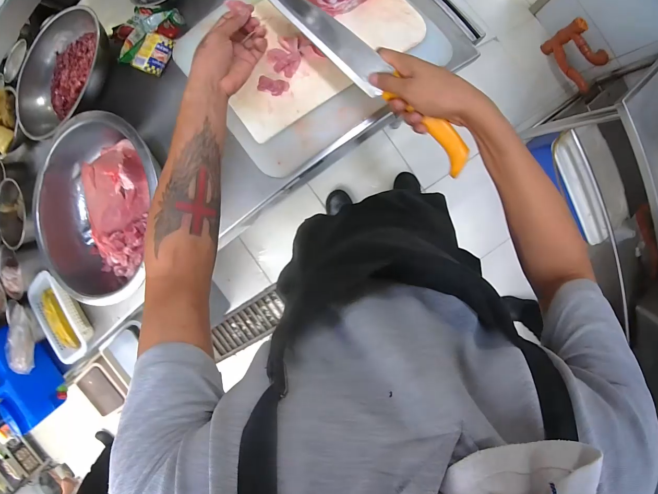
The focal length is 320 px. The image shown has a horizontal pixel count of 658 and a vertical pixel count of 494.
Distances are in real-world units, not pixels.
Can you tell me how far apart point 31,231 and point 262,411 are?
0.73 meters

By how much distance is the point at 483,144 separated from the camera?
0.31 m

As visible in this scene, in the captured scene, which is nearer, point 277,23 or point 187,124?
point 187,124

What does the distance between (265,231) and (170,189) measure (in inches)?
45.08

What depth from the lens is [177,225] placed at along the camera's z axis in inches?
12.67

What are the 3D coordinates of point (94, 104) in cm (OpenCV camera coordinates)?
(-48.7, -32.1, 49.7)

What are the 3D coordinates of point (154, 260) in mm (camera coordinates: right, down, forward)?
(-190, 13, 314)

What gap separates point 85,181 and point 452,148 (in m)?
0.60

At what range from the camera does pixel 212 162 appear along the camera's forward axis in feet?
1.14

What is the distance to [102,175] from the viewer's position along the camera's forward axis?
0.45m

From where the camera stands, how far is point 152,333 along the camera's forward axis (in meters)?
0.26

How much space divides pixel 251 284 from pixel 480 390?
57.05 inches

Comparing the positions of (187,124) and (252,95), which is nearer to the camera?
(187,124)

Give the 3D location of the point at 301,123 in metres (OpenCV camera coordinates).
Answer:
(-0.039, -0.197, 0.483)

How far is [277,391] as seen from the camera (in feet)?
0.69

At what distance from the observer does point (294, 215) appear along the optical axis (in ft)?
4.72

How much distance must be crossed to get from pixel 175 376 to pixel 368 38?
0.53m

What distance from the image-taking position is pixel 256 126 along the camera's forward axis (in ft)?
1.58

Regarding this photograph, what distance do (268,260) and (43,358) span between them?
1081 millimetres

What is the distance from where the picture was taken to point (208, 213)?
35.1 centimetres
